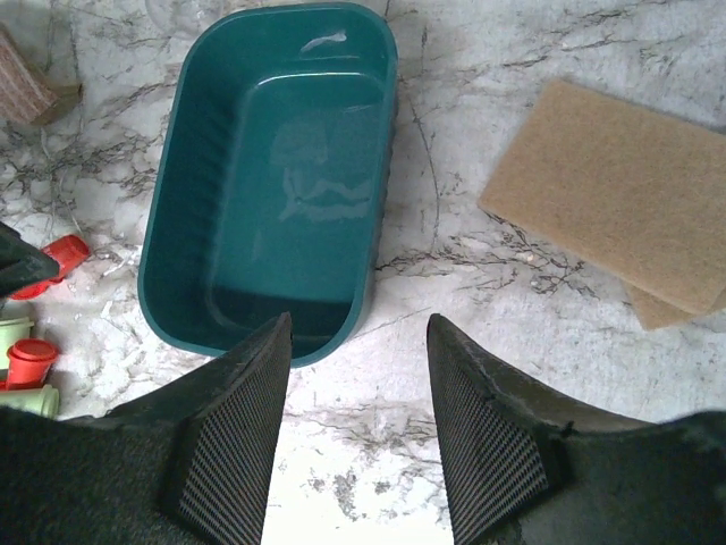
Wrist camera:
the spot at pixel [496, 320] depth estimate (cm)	30.1
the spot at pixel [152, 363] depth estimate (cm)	37.1
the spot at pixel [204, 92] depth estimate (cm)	34.1
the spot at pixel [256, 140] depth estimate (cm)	37.1
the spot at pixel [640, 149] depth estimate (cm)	27.9
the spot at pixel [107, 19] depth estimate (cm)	45.0
